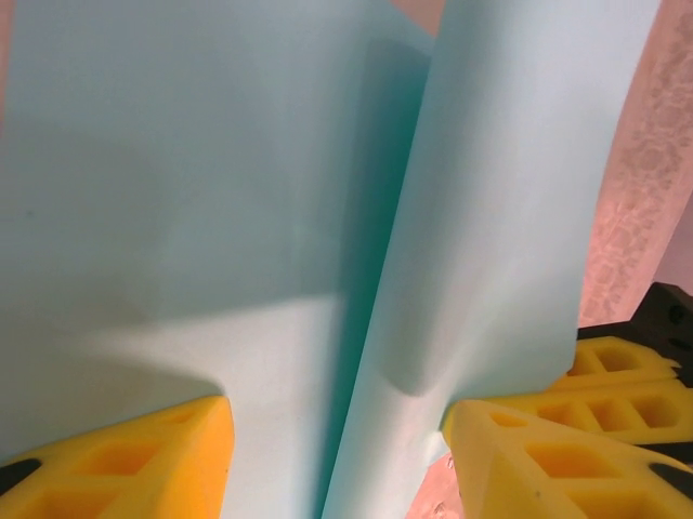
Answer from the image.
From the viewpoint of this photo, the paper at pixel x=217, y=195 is 7.2 cm away.
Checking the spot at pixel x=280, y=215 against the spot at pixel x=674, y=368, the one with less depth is the spot at pixel x=280, y=215.
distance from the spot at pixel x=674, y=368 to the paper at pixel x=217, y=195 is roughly 11.5 cm
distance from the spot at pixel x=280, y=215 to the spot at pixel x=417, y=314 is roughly 3.4 cm
